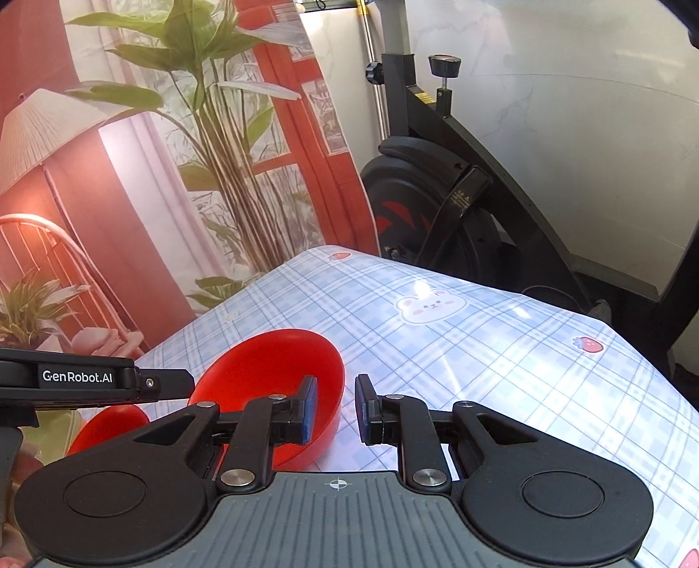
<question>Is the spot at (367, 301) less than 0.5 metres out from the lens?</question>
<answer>yes</answer>
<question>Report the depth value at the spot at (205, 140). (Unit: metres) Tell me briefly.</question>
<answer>The spot at (205, 140) lies at roughly 0.450 metres from the camera.</answer>
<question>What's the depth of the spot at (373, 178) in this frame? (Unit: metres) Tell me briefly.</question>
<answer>The camera sees the spot at (373, 178) at a depth of 0.713 metres.</answer>
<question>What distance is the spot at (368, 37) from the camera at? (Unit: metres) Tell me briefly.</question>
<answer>The spot at (368, 37) appears at a camera distance of 0.740 metres.</answer>
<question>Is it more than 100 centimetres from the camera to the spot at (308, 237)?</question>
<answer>no</answer>
